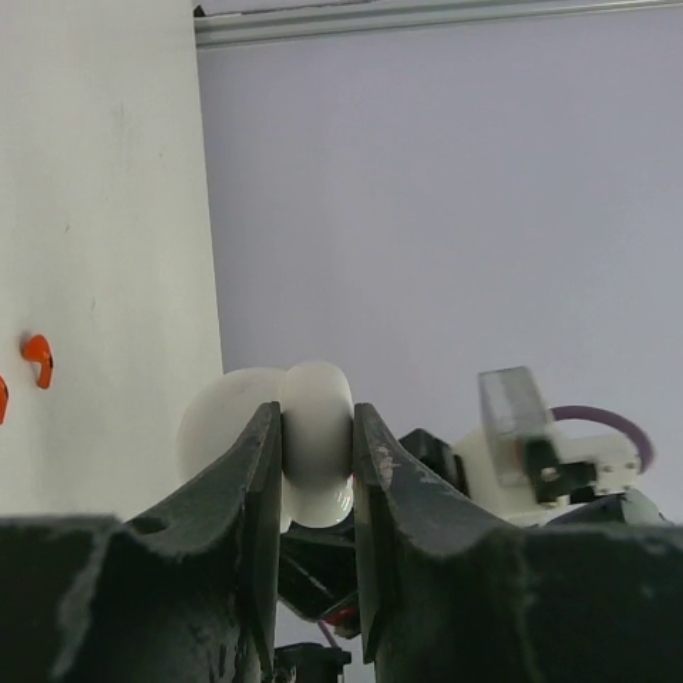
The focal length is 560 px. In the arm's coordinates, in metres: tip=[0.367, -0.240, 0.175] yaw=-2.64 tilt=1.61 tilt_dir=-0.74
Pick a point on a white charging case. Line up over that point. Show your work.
White charging case: at (319, 390)
Going straight down, the gripper lands: left of the picture
Gap right in the picture ≈ -0.006 m (measured parallel to the ground, though from here the point appears right of the landing spot)
Gap up in the picture ≈ 0.001 m
Picture right, in the arm's axes = (cos(yaw), sin(yaw)) = (cos(-2.64), sin(-2.64)) = (-0.877, -0.481)
Picture up, in the arm's axes = (-sin(yaw), cos(yaw)) = (0.481, -0.877)
Move = gap right × picture right + gap up × picture up = -0.006 × (-0.877, -0.481) + 0.001 × (0.481, -0.877) = (0.006, 0.002) m
Target = tip + move = (0.367, -0.240) + (0.006, 0.002) = (0.373, -0.238) m
Length of the move = √(0.006² + 0.002²) = 0.006 m
Lined up already (within 0.02 m)? 0.006 < 0.02, so yes
